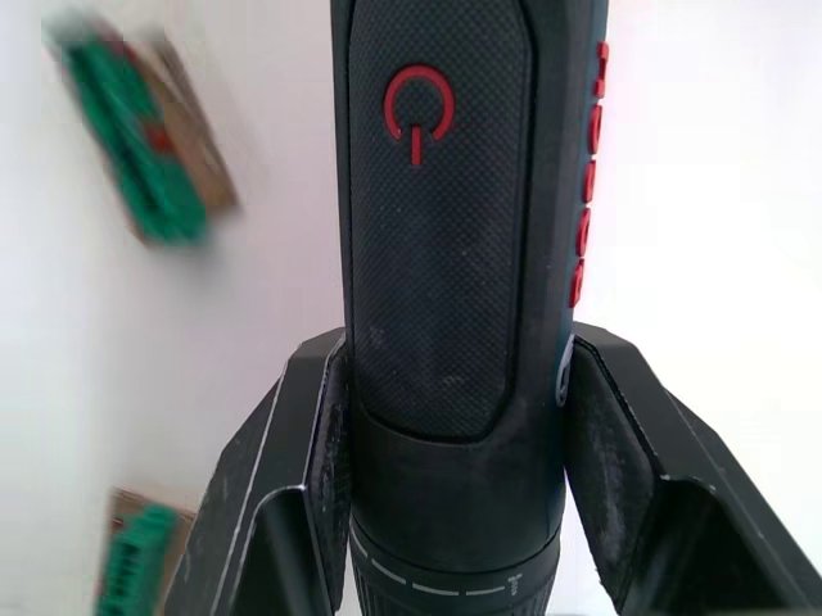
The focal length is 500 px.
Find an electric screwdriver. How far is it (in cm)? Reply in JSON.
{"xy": [466, 99], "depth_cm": 5.9}
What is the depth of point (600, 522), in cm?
7.0
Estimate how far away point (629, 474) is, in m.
0.062
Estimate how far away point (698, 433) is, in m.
0.062
